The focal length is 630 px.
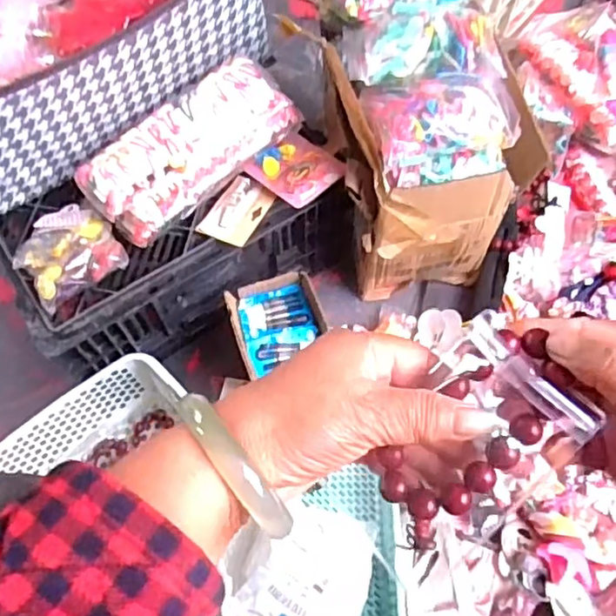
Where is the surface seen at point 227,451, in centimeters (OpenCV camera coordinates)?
(-3.3, 5.9, 25.8)

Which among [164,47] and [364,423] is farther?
[164,47]

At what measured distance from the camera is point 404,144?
0.60 metres

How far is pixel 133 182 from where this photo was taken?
0.63m

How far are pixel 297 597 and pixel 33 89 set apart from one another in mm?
530

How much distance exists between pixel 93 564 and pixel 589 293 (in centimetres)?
77.4

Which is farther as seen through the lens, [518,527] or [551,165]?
[551,165]

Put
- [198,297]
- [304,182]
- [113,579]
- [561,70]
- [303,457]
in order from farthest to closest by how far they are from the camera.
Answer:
[561,70], [198,297], [304,182], [303,457], [113,579]

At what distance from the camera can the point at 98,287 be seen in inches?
26.22

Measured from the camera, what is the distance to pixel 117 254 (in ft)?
2.15

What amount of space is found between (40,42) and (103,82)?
70 millimetres

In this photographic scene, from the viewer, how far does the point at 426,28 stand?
609mm

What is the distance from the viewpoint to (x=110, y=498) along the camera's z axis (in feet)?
0.78

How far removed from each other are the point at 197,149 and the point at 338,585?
1.535 feet

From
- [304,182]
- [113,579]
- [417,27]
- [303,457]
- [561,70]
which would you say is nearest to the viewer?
[113,579]

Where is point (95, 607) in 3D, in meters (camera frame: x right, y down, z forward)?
(-0.075, 0.106, 0.223)

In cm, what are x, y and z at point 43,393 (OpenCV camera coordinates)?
(-33.8, 11.0, 80.5)

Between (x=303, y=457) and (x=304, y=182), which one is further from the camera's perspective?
(x=304, y=182)

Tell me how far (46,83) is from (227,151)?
0.601 feet

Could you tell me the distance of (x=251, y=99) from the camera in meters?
0.66

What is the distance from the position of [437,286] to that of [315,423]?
0.63 m

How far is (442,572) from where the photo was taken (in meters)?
0.67

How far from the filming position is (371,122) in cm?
61.4
